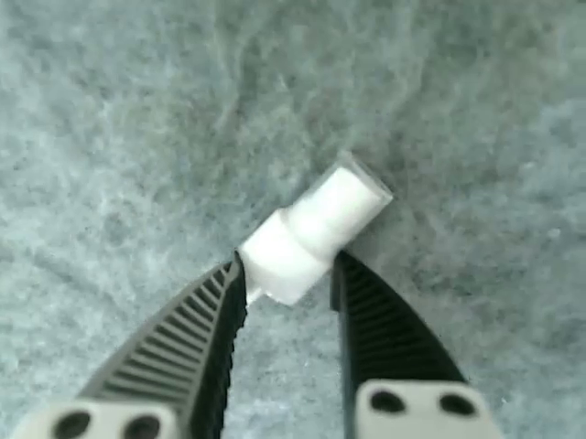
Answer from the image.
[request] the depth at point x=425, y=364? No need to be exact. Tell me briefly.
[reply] The depth of point x=425, y=364 is 9 cm.
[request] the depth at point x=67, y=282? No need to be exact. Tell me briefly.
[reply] The depth of point x=67, y=282 is 12 cm.
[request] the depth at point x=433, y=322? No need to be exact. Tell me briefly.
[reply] The depth of point x=433, y=322 is 14 cm.
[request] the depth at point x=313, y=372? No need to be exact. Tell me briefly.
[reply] The depth of point x=313, y=372 is 15 cm.
